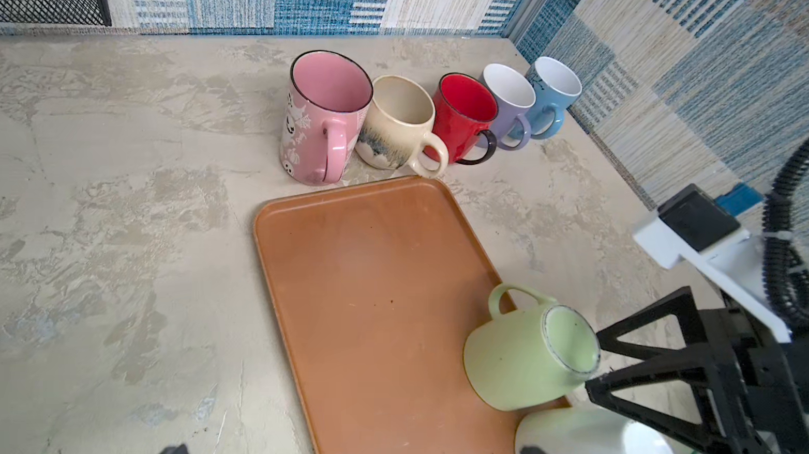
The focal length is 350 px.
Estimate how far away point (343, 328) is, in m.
0.35
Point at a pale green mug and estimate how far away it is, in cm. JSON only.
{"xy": [522, 358], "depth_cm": 30.4}
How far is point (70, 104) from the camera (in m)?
0.39
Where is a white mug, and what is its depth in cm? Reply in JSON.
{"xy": [597, 451], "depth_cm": 27.0}
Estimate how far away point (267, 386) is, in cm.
31.1
